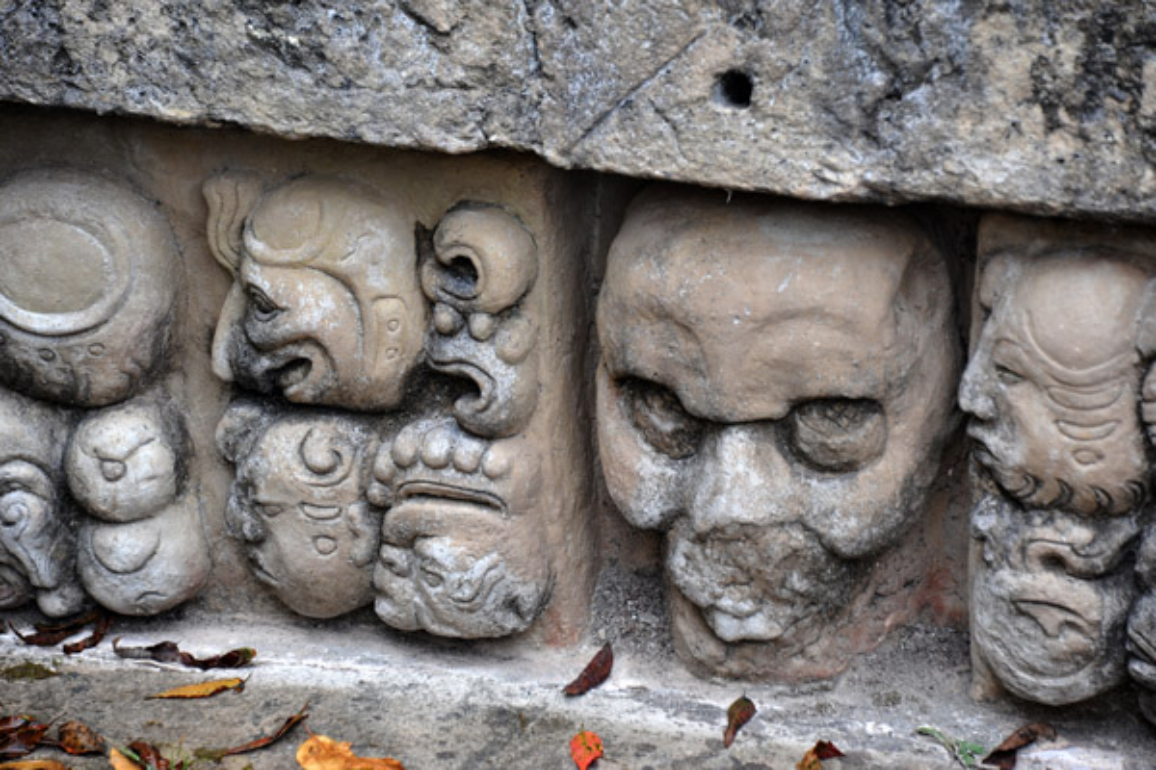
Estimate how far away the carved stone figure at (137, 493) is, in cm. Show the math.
Edges: (113, 405), (153, 615)
Physical size ≈ 34.9 cm
Size in pixels = √((153 − 113)² + (615 − 405)²) = 214 px
Focal length ≈ 1480 px
Depth = focal length × physical size / size in pixels = 1480 × 34.9 / 214 = 241.4 cm
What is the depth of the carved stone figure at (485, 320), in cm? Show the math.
Edges: (481, 202), (479, 437)
Physical size ≈ 34.8 cm
Size in pixels = √((481 − 479)² + (437 − 202)²) = 235 px
Depth = focal length × physical size / size in pixels = 1480 × 34.8 / 235 = 219.2 cm
